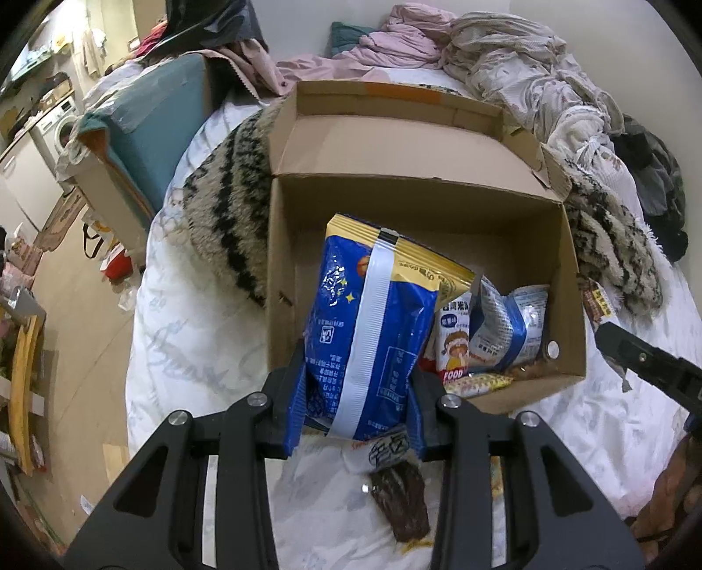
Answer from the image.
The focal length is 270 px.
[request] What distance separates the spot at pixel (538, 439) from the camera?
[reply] 5.2cm
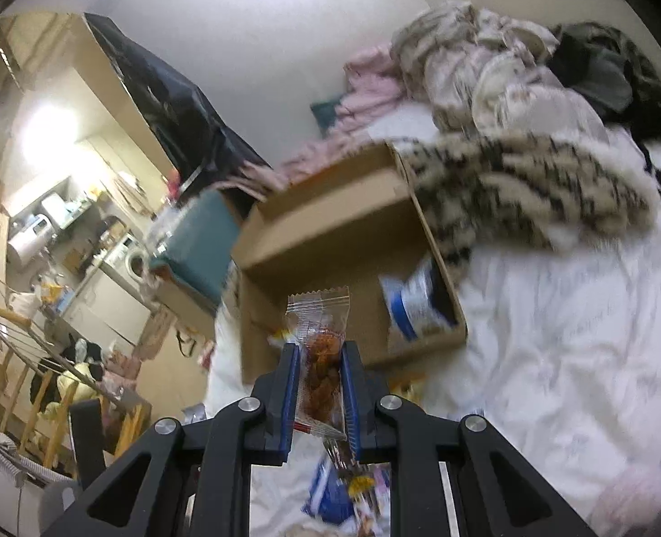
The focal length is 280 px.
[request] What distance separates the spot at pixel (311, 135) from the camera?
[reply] 158.2cm
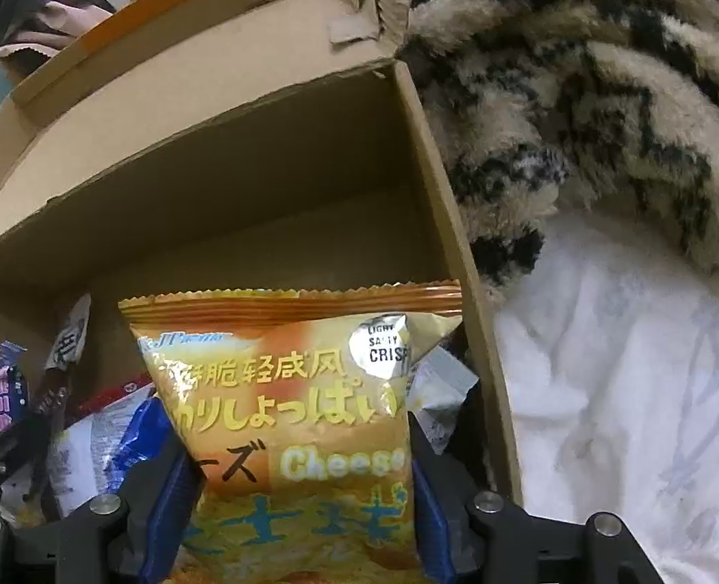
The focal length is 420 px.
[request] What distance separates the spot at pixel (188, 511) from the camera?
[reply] 8.1cm
